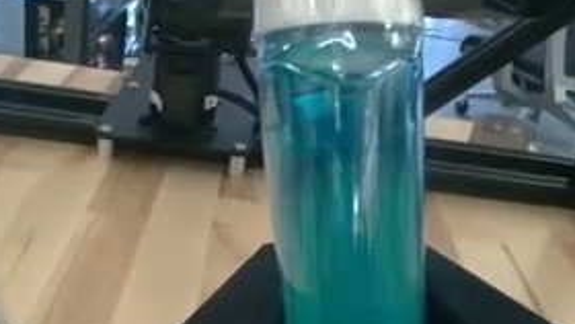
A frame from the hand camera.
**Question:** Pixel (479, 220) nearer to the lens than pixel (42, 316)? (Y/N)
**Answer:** N

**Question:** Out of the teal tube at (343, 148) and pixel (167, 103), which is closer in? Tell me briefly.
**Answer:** Should be the teal tube at (343, 148).

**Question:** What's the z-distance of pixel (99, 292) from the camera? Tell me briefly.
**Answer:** About 38 centimetres.

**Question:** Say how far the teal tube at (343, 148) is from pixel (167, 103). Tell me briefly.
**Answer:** 47 centimetres

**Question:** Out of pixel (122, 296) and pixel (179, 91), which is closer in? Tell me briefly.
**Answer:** Pixel (122, 296), by the look of it.

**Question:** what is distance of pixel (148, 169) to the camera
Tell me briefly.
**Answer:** Roughly 52 centimetres from the viewpoint.

